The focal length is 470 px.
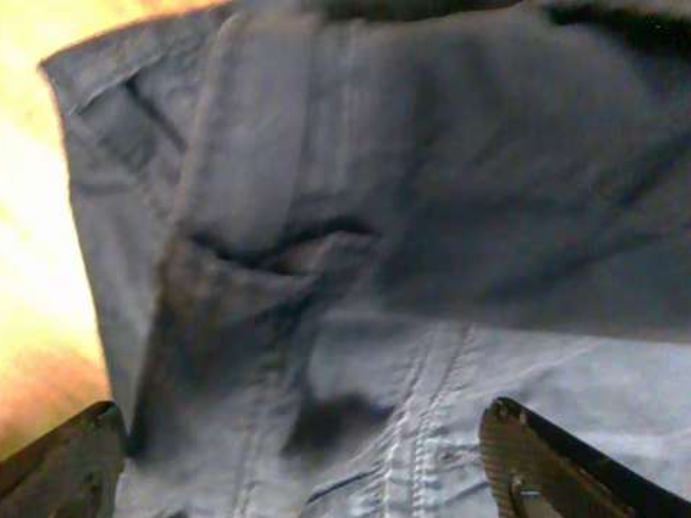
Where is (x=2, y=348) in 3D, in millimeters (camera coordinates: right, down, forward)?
(-124, 33, 157)

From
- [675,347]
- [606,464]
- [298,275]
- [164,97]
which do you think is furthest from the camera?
[675,347]

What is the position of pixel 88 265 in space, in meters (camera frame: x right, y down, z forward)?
(-0.088, 0.002, 0.152)

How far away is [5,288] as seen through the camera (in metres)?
0.151

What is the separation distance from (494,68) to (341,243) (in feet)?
0.238

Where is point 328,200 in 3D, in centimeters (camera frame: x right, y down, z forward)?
(-0.6, -1.9, 15.5)

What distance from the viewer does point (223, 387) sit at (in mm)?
169

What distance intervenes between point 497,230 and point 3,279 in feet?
0.563

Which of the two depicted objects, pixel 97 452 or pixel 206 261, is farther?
pixel 206 261

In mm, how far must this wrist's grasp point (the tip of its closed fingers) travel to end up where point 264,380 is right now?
79

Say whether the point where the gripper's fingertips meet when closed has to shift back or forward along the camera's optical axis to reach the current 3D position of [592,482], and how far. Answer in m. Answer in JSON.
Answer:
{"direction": "back", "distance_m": 0.031}

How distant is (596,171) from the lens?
16.5 cm

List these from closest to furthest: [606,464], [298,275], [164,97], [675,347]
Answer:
[606,464]
[164,97]
[298,275]
[675,347]

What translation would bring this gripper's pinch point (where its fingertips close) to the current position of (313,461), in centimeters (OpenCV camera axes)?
(-0.4, 4.6, 8.8)

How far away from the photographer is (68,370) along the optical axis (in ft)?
0.534

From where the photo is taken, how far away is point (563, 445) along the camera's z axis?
0.240 feet

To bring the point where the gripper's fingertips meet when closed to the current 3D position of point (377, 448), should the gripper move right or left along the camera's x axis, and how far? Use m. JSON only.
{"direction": "right", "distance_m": 0.022}

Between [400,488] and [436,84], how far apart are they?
152mm

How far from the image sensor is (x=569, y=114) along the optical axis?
157 mm

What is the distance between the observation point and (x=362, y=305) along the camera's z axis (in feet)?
0.549

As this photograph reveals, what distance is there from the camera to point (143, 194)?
148mm

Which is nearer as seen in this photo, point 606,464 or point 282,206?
point 606,464

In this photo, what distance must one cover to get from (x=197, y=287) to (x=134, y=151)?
49 mm

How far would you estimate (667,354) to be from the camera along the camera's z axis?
0.607 feet

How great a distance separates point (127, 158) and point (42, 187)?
30 millimetres

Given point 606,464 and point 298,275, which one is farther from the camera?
point 298,275

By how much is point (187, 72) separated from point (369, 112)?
0.057m
